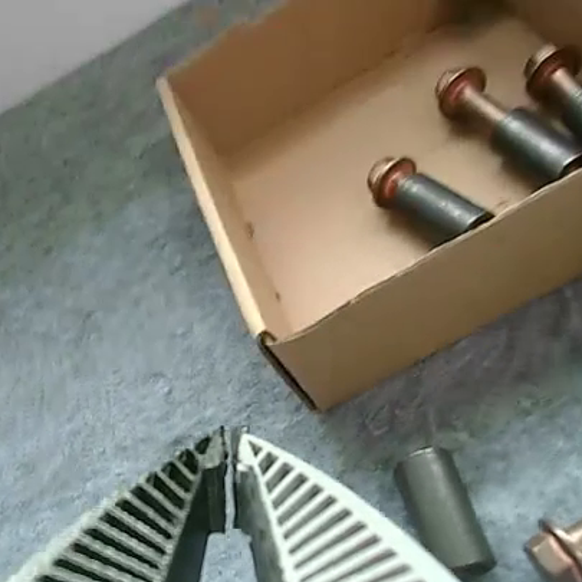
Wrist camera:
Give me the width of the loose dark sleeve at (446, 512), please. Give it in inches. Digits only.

0.7

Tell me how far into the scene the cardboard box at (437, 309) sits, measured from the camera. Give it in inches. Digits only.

7.8

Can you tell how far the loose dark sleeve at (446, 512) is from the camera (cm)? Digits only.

17.8

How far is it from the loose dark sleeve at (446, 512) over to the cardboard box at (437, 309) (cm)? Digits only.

6.0

